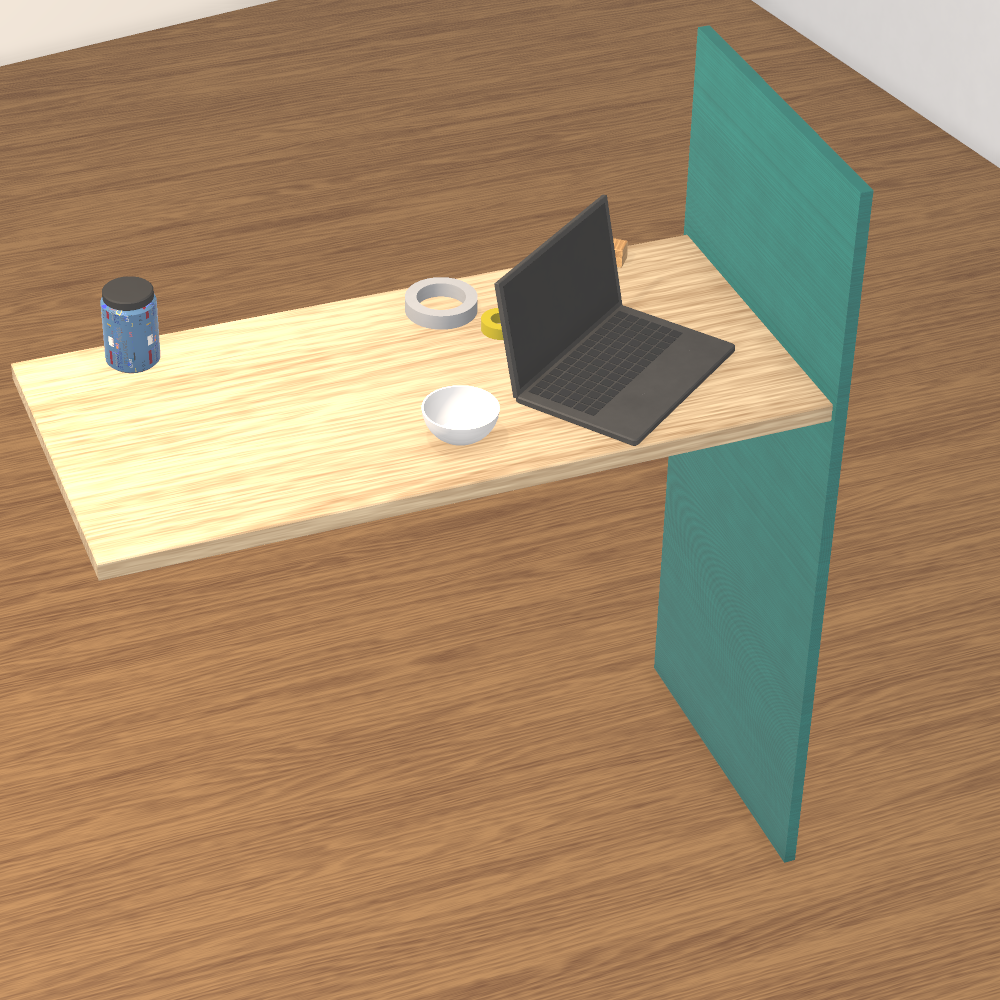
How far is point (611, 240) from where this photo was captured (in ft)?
12.991

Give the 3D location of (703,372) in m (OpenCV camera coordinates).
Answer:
(0.301, -0.189, 3.872)

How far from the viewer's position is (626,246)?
4.129 meters

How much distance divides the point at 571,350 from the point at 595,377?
80 mm

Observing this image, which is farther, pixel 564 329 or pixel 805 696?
pixel 805 696

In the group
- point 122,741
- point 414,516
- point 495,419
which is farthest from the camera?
point 414,516

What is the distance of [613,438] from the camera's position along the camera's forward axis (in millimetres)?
3750

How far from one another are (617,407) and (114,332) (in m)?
0.742

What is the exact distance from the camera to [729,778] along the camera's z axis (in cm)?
453.1

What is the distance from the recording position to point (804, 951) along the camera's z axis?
4.213 metres

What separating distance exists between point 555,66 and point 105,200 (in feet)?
4.176

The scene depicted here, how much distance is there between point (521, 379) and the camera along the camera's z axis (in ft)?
12.506

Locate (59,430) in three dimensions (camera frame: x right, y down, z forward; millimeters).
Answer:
(-631, -100, 3745)

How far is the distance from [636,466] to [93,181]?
166.0 centimetres

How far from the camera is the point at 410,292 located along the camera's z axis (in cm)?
401.3

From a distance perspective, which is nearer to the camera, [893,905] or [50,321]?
[893,905]

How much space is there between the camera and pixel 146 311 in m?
3.808
